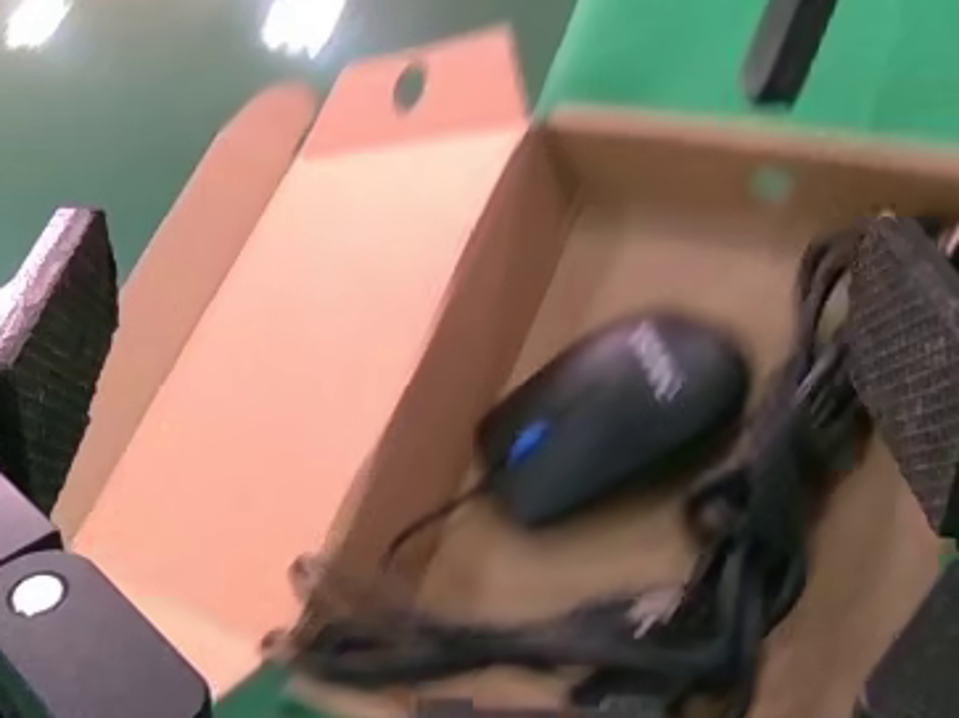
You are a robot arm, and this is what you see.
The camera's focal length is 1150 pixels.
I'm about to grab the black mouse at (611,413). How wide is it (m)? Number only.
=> 0.058
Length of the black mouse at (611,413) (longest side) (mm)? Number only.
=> 110
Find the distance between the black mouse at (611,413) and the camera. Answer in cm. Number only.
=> 41.0
